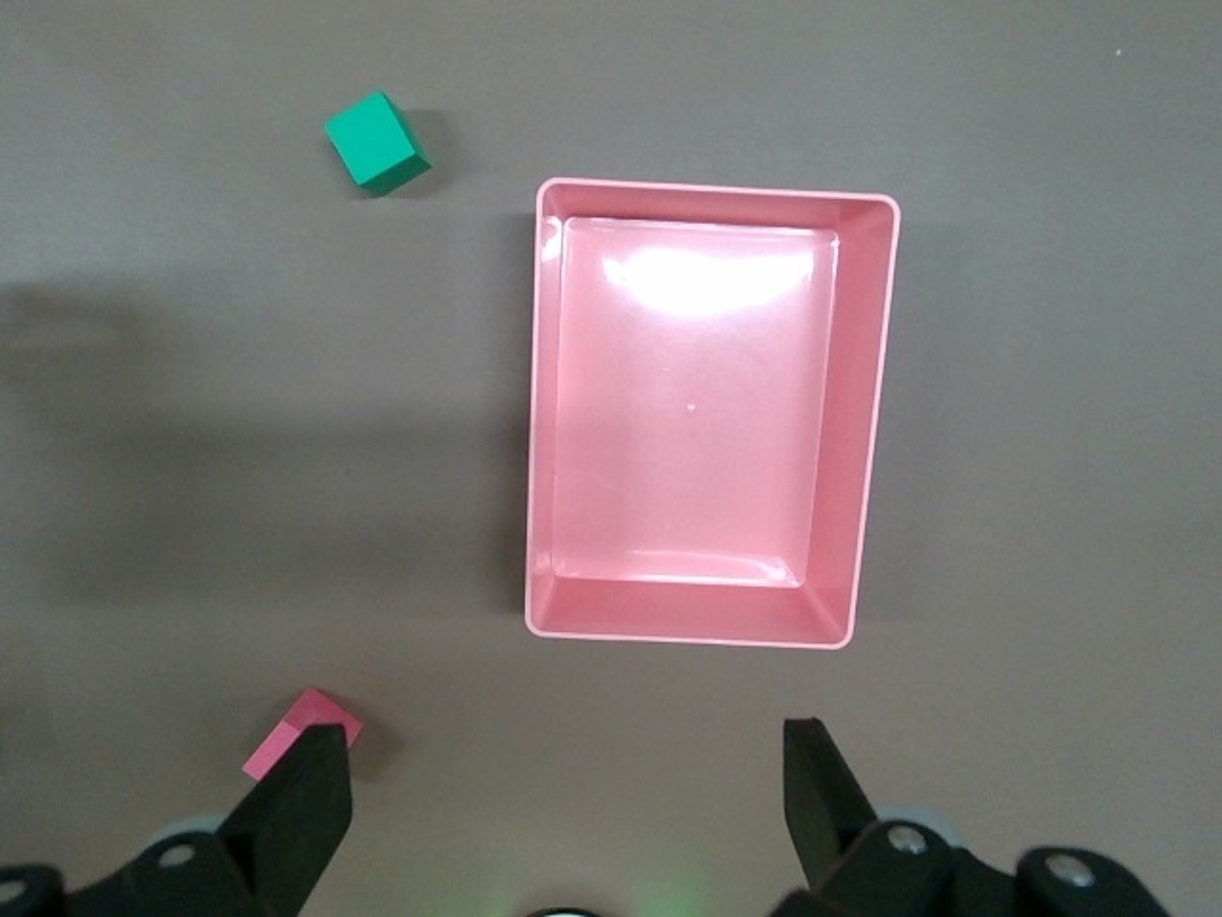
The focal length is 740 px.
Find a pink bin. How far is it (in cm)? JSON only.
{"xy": [707, 413], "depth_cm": 61.0}
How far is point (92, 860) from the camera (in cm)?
69.8
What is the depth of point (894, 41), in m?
0.553
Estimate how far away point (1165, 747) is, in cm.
67.0
